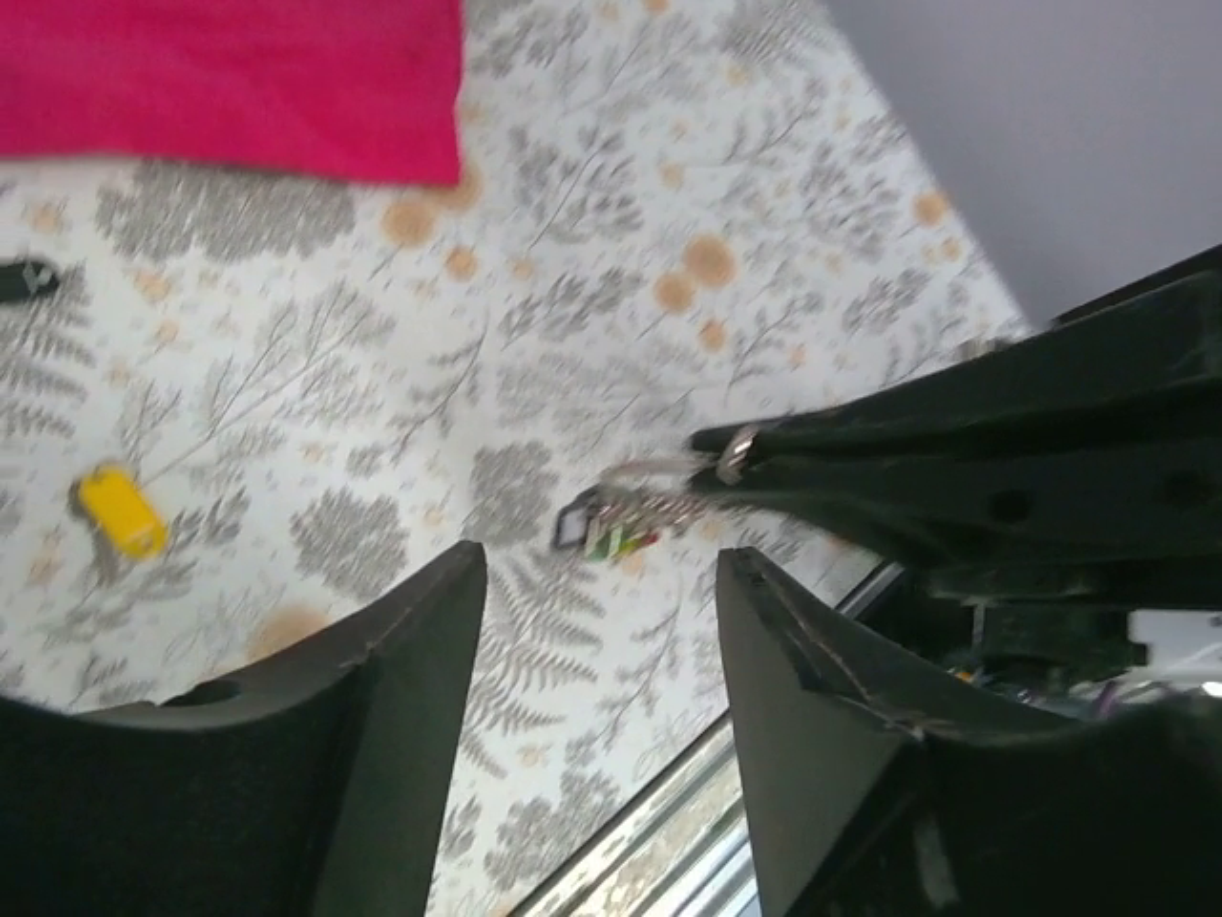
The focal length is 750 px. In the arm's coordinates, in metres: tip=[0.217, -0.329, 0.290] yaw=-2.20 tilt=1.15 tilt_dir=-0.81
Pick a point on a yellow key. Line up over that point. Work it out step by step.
Yellow key: at (111, 501)
Where the gripper would land: (407, 616)
Offset right in the image ≈ -0.145 m
Offset up in the image ≈ 0.051 m
Image right, in the arm's axes = (cos(yaw), sin(yaw)) = (cos(-2.20), sin(-2.20)) = (-0.589, -0.808)
Image up, in the arm's axes = (-sin(yaw), cos(yaw)) = (0.808, -0.589)
Move = offset right × image right + offset up × image up = -0.145 × (-0.589, -0.808) + 0.051 × (0.808, -0.589) = (0.127, 0.087) m
Target = tip + move = (0.217, -0.329) + (0.127, 0.087) = (0.344, -0.242) m
Length of the move = √(0.127² + 0.087²) = 0.154 m
Lined up before moving (within 0.02 m)? 0.154 ≥ 0.02, so no
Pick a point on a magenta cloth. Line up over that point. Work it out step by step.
Magenta cloth: at (337, 90)
Where the gripper would land: (407, 616)
Offset right in the image ≈ -0.064 m
Offset up in the image ≈ 0.297 m
Image right, in the arm's axes = (cos(yaw), sin(yaw)) = (cos(-2.20), sin(-2.20)) = (-0.589, -0.808)
Image up, in the arm's axes = (-sin(yaw), cos(yaw)) = (0.808, -0.589)
Move = offset right × image right + offset up × image up = -0.064 × (-0.589, -0.808) + 0.297 × (0.808, -0.589) = (0.278, -0.123) m
Target = tip + move = (0.217, -0.329) + (0.278, -0.123) = (0.495, -0.452) m
Length of the move = √(0.278² + (-0.123)²) = 0.304 m
Lined up before moving (within 0.02 m)? 0.304 ≥ 0.02, so no
